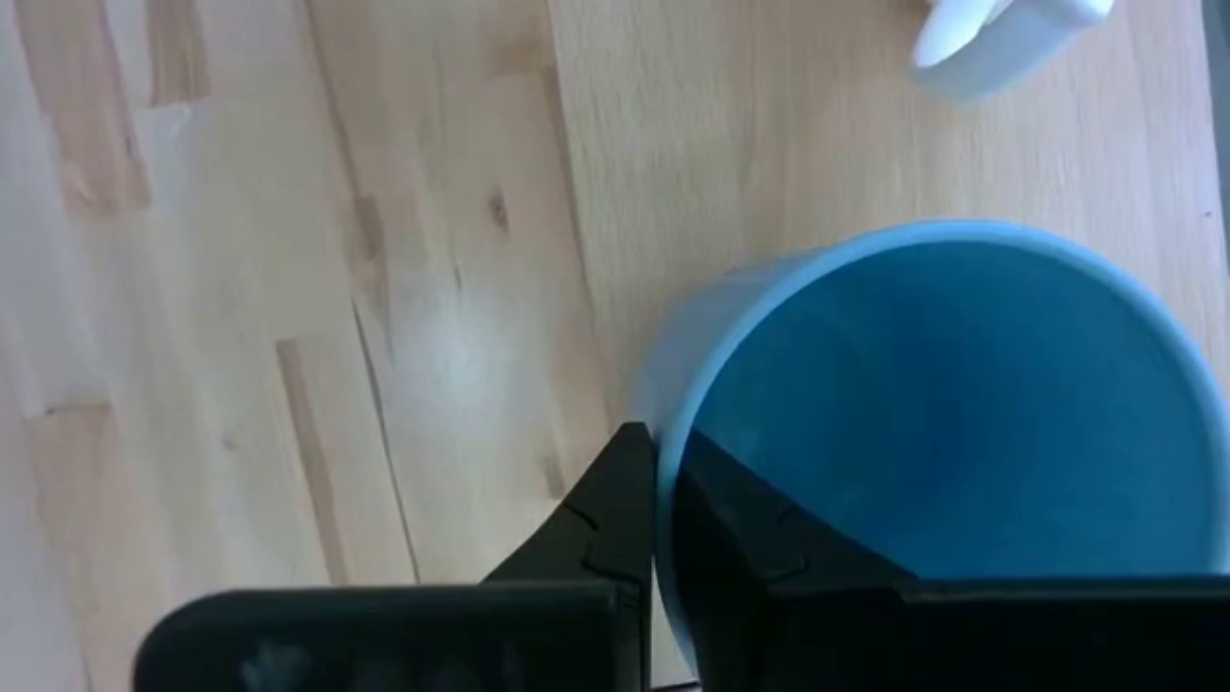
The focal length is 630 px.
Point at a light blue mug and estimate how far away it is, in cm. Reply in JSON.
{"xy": [936, 371], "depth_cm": 14.2}
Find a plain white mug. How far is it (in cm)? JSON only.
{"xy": [984, 37], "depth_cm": 12.6}
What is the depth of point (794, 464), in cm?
16.4
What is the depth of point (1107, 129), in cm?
18.7
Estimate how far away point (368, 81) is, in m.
0.319
